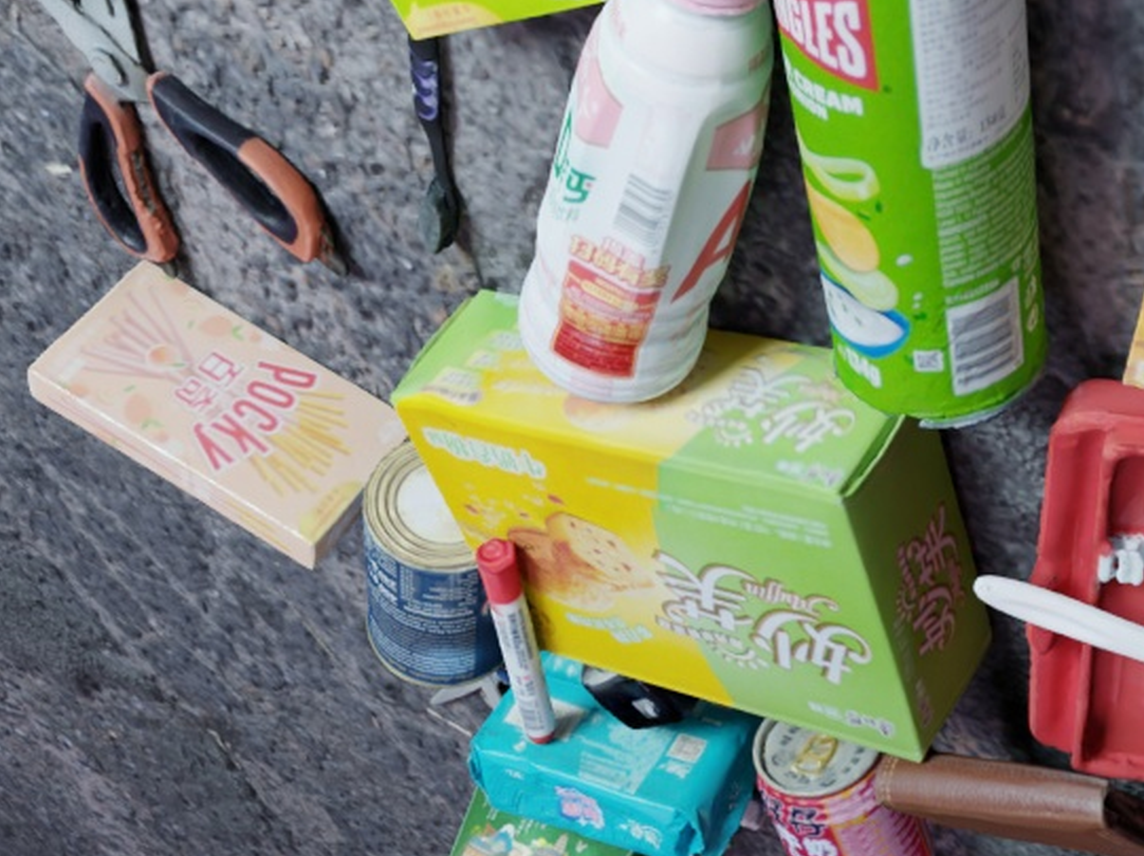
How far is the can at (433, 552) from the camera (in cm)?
90.2
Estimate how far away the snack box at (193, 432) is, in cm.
89.3
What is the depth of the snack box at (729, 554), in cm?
76.8
